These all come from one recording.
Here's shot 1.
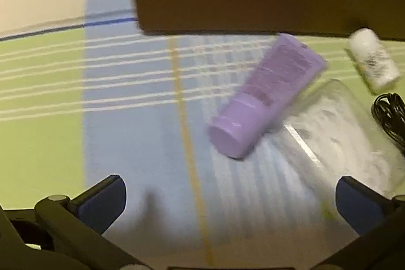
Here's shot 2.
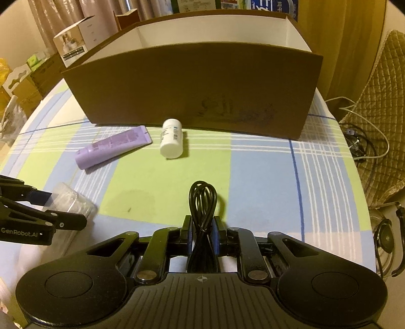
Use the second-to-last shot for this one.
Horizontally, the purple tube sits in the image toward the right.
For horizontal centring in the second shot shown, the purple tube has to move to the right.
